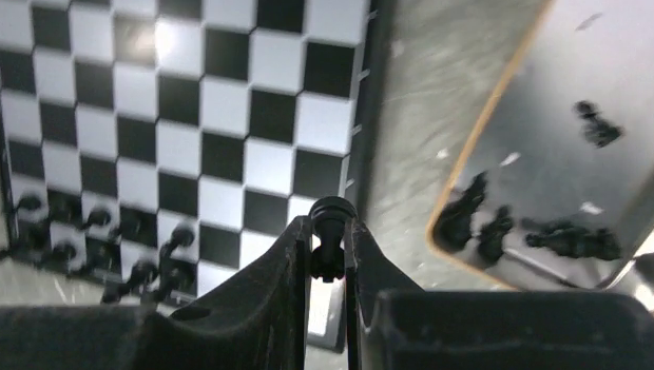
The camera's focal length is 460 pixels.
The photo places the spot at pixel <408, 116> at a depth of 10.6 in.
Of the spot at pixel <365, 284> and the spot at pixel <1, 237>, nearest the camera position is the spot at pixel <365, 284>.
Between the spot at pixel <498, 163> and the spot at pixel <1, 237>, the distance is 15.9 in.
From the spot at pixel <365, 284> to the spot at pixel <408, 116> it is 7.6 in.
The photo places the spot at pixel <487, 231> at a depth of 10.8 in.
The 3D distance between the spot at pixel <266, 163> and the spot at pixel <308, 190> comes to 1.2 in.
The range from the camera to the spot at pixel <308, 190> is 11.2 in.
